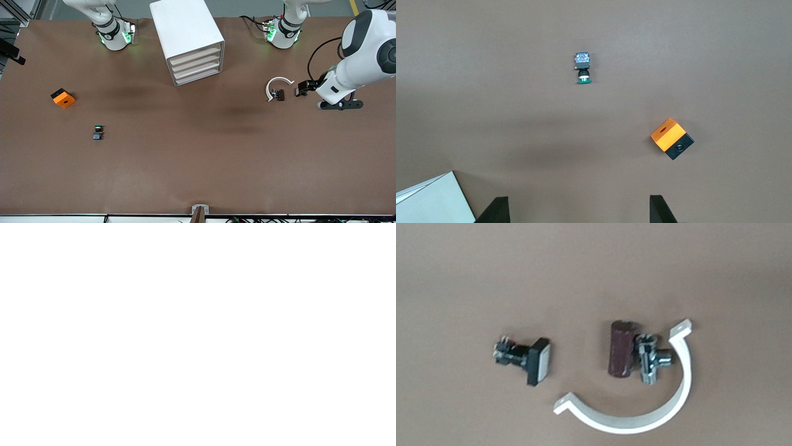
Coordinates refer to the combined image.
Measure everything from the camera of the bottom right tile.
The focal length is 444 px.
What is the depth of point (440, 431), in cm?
60.1
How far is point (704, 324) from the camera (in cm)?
50.6
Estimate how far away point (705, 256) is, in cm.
47.4
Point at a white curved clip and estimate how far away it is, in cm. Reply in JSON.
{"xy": [624, 425], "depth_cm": 55.3}
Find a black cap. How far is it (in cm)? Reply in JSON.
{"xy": [524, 359], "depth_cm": 51.5}
